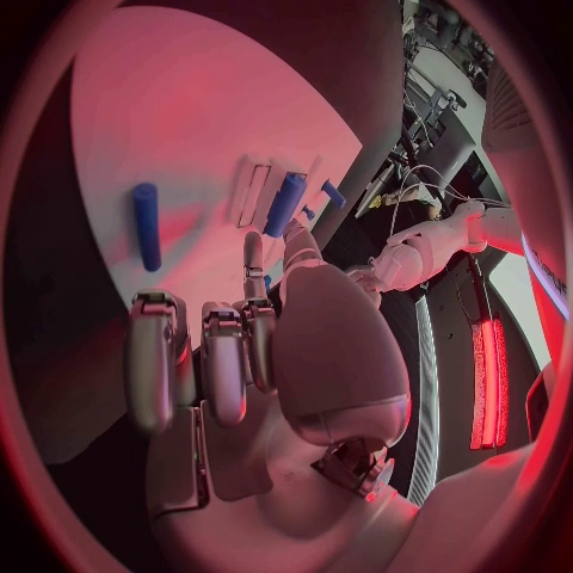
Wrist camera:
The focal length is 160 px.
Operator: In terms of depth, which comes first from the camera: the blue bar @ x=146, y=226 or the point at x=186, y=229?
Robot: blue bar @ x=146, y=226
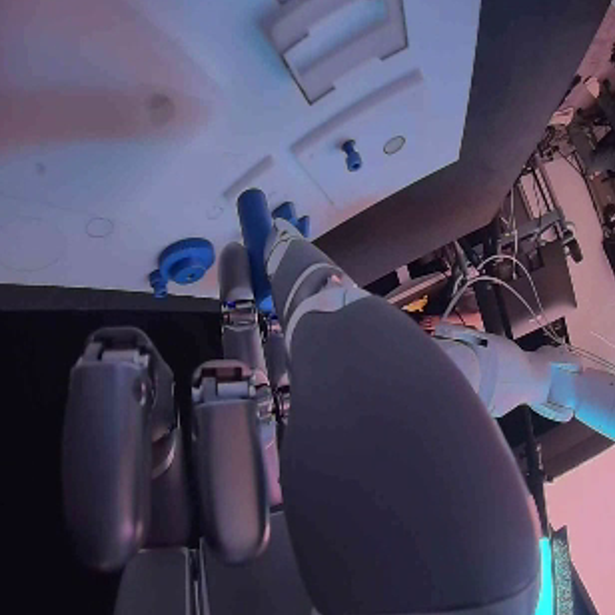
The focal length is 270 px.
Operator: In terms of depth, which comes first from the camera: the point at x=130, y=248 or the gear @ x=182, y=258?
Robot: point at x=130, y=248
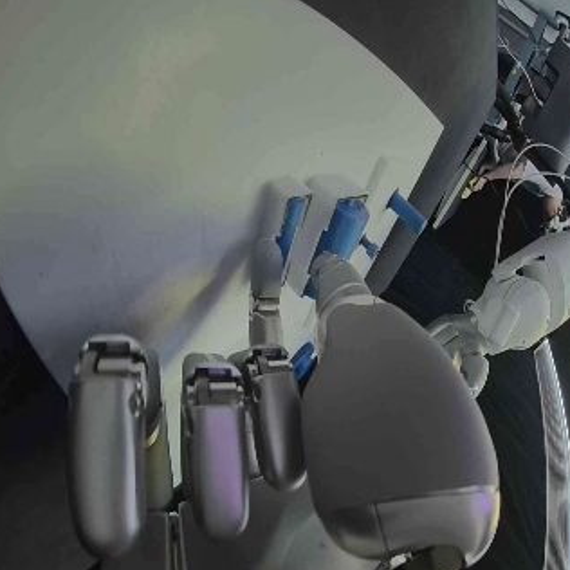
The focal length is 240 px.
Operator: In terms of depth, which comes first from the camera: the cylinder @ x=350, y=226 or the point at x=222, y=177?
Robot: point at x=222, y=177
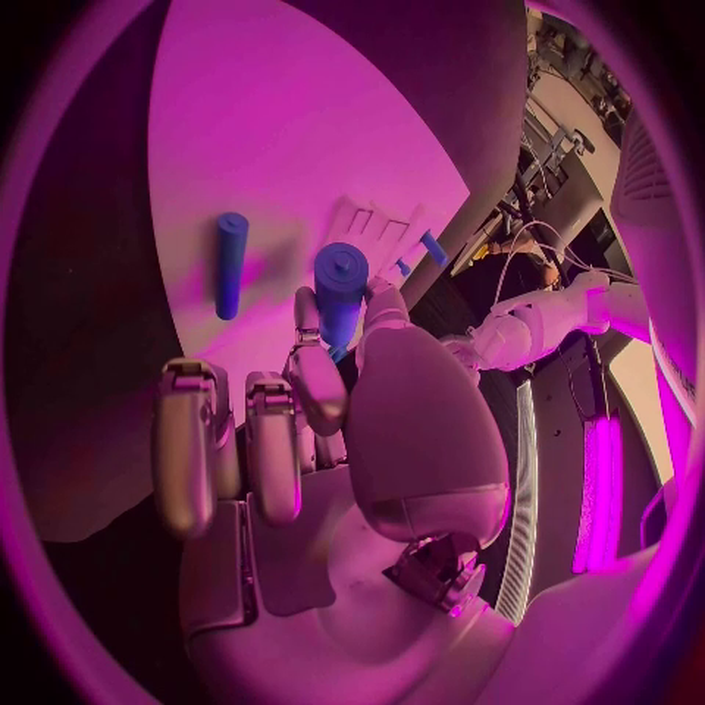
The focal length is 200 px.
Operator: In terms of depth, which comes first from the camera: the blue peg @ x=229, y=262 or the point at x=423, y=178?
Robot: blue peg @ x=229, y=262
